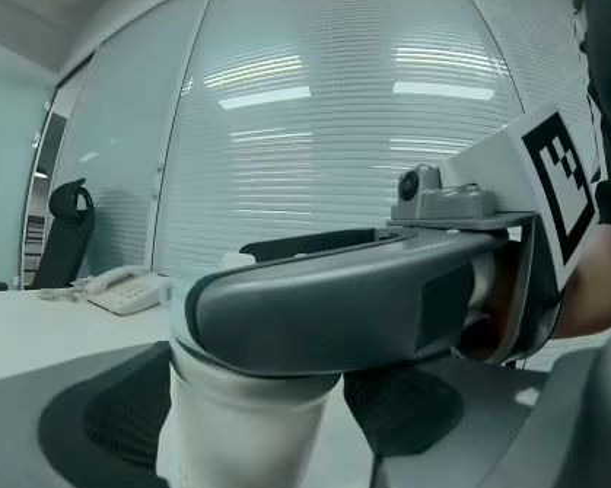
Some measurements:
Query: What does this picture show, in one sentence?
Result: It shows a wide-angle view of an office with a grey gripper device in front of a white desk, a corded phone and glass walls with blinds.
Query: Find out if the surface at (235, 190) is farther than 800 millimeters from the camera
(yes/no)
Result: No
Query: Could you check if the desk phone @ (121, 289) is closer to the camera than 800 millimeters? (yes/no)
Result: Yes
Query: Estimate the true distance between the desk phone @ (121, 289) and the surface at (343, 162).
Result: 643 millimeters
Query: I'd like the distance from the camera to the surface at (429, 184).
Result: 121 millimeters
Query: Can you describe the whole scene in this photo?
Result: A grey gripper device with a small camera and a black-and-white square marker fills much of the foreground, next to a whitish cup-like object. Behind it, a white desk holds a corded telephone, and a dark office chair stands off to the left. Glass panels with closed blinds form the background, with ceiling lights reflected in them.
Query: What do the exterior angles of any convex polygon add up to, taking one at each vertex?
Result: They always add up to 360 degrees.
